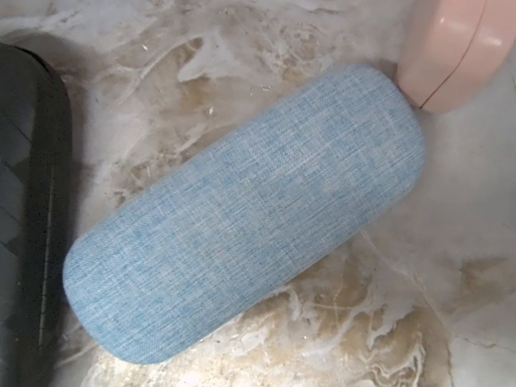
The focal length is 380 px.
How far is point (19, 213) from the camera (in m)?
0.143
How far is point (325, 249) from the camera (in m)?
0.155
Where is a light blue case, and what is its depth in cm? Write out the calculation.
Location: (280, 191)
Edge pixels: (83, 326), (409, 106)
Size in pixels = √((409 - 83)² + (326 - 106)²) = 393 px
Actual size ≈ 15.6 cm
Depth = focal length × actual size / size in pixels = 380 × 15.6 / 393 = 15.1 cm
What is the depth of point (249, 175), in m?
0.146
